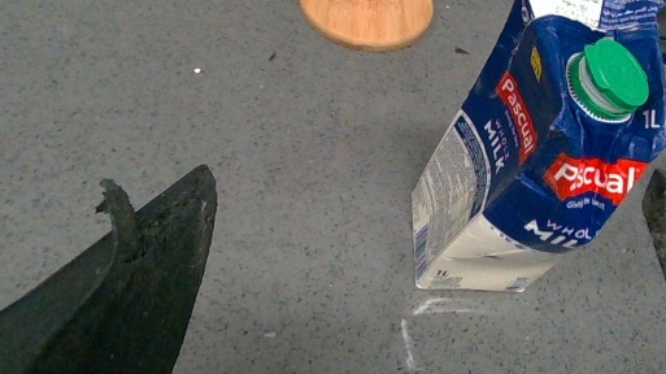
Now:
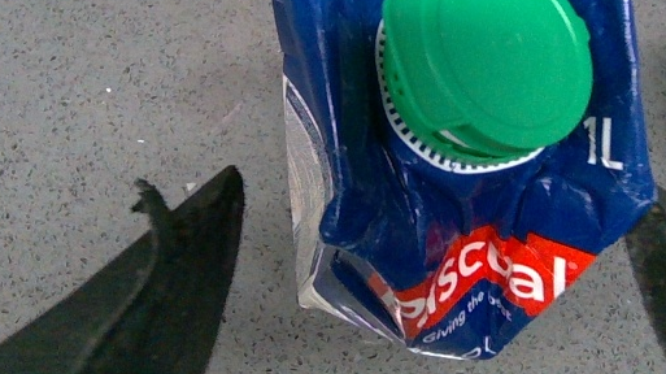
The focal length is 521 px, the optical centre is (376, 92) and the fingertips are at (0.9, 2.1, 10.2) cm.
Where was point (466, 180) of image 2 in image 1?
[598, 124]
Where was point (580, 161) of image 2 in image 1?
[641, 127]
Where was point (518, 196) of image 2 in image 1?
[614, 141]
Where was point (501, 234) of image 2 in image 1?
[605, 161]
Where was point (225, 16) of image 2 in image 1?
[370, 91]
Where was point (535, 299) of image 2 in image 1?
[618, 192]
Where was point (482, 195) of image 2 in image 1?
[601, 136]
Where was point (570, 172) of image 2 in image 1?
[637, 131]
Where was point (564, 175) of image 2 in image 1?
[634, 133]
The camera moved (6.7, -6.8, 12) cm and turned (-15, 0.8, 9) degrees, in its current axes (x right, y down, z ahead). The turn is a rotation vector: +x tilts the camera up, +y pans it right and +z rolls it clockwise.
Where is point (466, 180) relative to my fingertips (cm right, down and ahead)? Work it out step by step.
Match in image 1: (598, 124)
Lens distortion: small
Corrected for the turn = (598, 124) rotated by (15, -0.8, -9) degrees = (587, -49)
Disparity in y = -49 − 180 = -229 px
Pixels from centre = -49 − 92 = -141 px
Depth = (focal length × move down − pixels from centre × move ahead) / disparity = (521 × (-6.8) − (-141) × 12) / (-229) = (-3542.8 − (-1692)) / (-229) = -1850.8 / (-229) = 8.1 cm
Right of the camera = (x − centre x) × depth / focal length = (466 − 376) × 8.1 / 521 = 1.4 cm
Down from the camera = (y − centre y) × depth / focal length = (180 − 92) × 8.1 / 521 = 1.4 cm
Offset = (right, down, depth) − fingertips = (1.4, 1.4, 8.1) − (0.9, 2.1, 10.2) = (0.5, -0.7, -2.1) cm
Between the fingers? maybe
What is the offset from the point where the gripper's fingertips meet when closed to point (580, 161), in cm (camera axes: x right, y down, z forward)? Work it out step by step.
Match in image 1: (641, 127)
Lens distortion: small
Corrected for the turn = (641, 127) rotated by (15, -0.8, -9) degrees = (630, -53)
Disparity in y = -53 − 161 = -214 px
Pixels from centre = -53 − 92 = -145 px
Depth = (focal length × move down − pixels from centre × move ahead) / disparity = (521 × (-6.8) − (-145) × 12) / (-214) = (-3542.8 − (-1740)) / (-214) = -1802.8 / (-214) = 8.4 cm
Right of the camera = (x − centre x) × depth / focal length = (580 − 376) × 8.4 / 521 = 3.3 cm
Down from the camera = (y − centre y) × depth / focal length = (161 − 92) × 8.4 / 521 = 1.1 cm
Offset = (right, down, depth) − fingertips = (3.3, 1.1, 8.4) − (0.9, 2.1, 10.2) = (2.4, -1.0, -1.8) cm
Between the fingers? no
